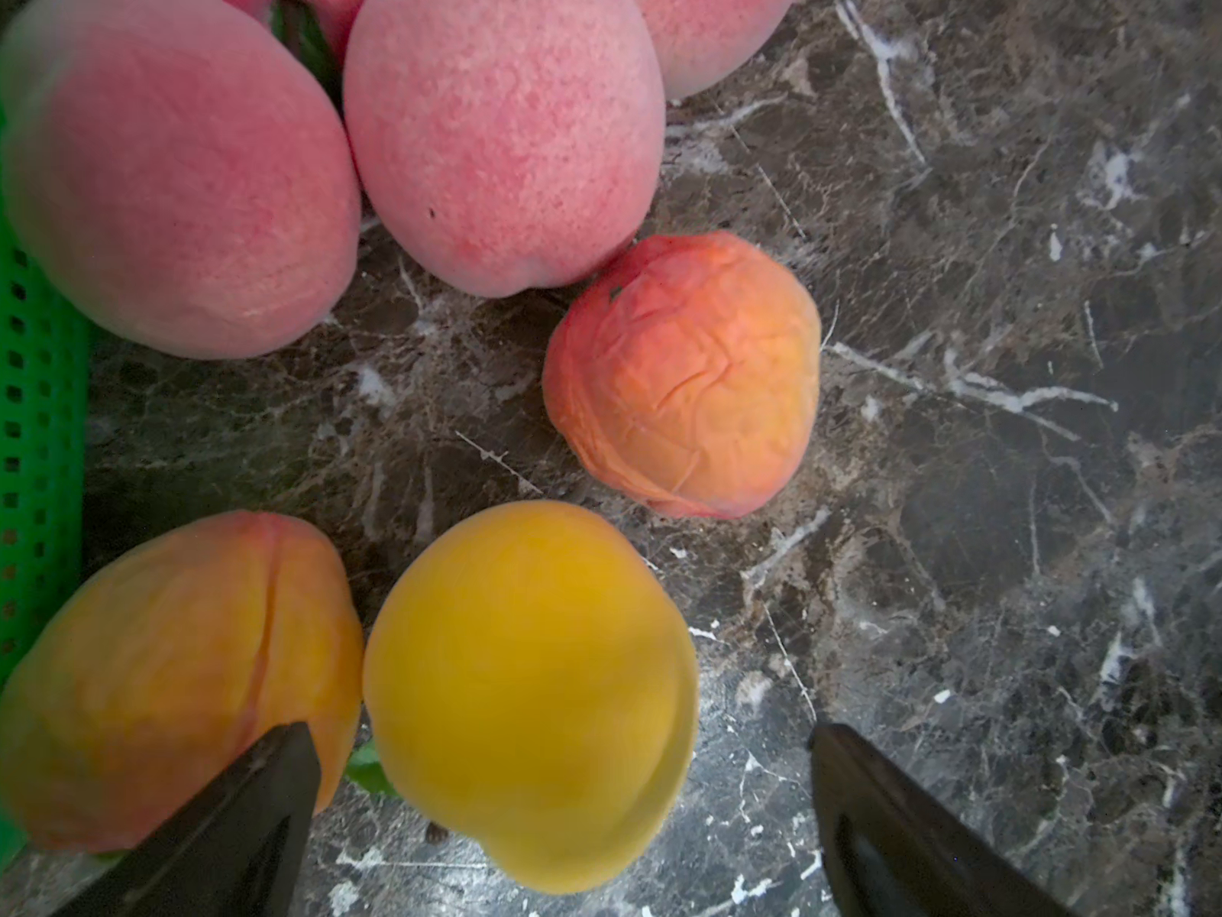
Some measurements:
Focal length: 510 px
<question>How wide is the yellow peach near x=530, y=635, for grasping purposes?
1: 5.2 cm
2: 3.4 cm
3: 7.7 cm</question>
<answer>3</answer>
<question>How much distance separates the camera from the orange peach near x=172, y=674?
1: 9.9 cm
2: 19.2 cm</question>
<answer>1</answer>
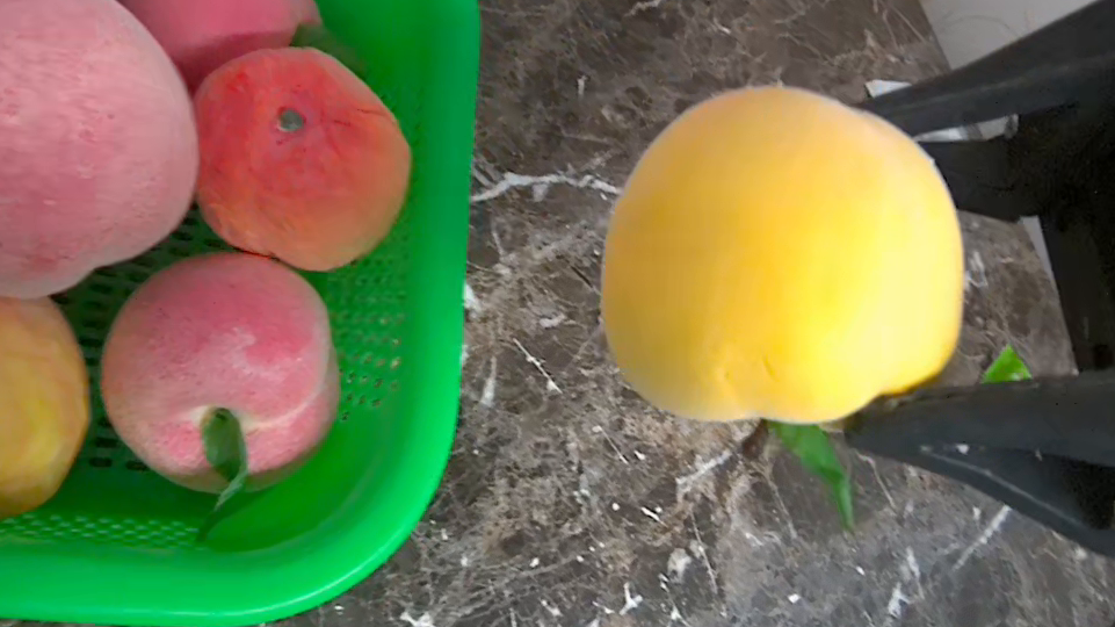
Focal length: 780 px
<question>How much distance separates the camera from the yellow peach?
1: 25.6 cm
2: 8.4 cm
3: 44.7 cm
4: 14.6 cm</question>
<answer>4</answer>
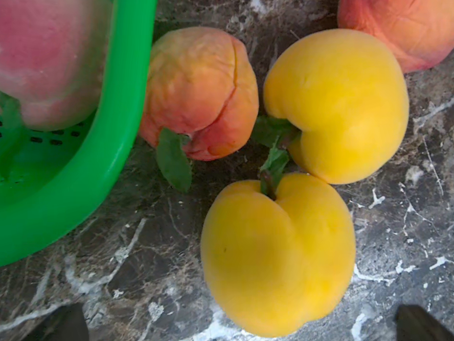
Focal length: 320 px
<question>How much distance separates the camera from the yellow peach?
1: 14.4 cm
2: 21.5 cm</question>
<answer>1</answer>
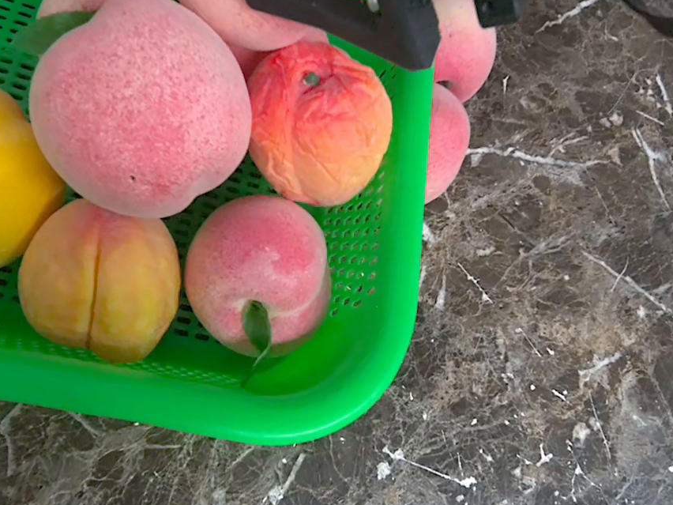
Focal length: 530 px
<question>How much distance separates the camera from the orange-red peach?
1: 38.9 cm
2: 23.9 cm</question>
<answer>2</answer>
